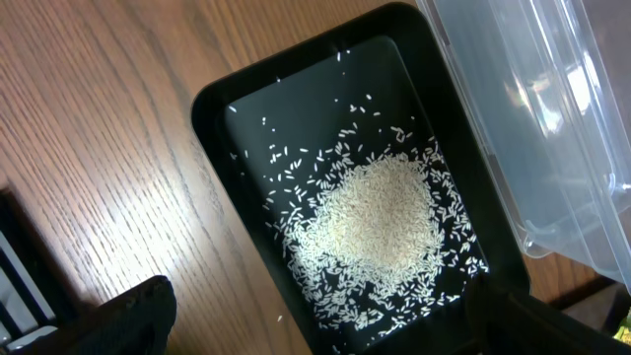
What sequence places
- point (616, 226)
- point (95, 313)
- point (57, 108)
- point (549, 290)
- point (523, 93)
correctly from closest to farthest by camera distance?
point (95, 313) < point (616, 226) < point (57, 108) < point (523, 93) < point (549, 290)

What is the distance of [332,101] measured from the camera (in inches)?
10.34

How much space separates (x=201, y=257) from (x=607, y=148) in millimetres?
389

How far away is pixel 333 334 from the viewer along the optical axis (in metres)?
0.282

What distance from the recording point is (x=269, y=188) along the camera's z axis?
0.860 feet

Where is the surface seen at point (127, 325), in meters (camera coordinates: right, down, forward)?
(-0.045, 0.035, 0.075)

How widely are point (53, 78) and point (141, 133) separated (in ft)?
0.241

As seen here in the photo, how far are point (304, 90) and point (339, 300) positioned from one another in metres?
0.181

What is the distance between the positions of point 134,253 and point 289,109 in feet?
0.560

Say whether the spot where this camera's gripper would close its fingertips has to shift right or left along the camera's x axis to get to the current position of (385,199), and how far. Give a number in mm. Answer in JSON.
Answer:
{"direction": "right", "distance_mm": 59}

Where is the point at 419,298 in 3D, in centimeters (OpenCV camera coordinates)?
(9.2, 10.9, 29.0)

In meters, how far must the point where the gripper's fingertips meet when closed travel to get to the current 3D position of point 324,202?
0.174

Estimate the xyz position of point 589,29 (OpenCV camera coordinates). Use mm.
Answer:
(251, -138, 294)

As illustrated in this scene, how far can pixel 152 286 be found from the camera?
0.282 ft

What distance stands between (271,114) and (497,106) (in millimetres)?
198

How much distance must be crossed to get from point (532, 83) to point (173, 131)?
313 millimetres

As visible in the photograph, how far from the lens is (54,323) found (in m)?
0.237

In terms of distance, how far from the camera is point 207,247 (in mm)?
264

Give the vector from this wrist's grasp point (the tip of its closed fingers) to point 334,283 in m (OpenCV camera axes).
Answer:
(0.015, 0.057, 0.182)

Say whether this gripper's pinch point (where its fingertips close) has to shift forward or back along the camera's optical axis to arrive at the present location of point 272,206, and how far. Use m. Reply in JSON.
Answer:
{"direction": "forward", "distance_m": 0.169}

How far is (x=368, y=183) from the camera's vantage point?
0.894 ft

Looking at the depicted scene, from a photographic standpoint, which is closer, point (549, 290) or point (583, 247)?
point (583, 247)

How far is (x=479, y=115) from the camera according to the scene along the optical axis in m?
0.281

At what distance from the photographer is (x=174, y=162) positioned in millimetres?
254

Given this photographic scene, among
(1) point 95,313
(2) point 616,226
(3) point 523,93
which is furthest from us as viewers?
(3) point 523,93

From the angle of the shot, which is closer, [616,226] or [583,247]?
[616,226]

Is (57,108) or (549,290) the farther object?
(549,290)
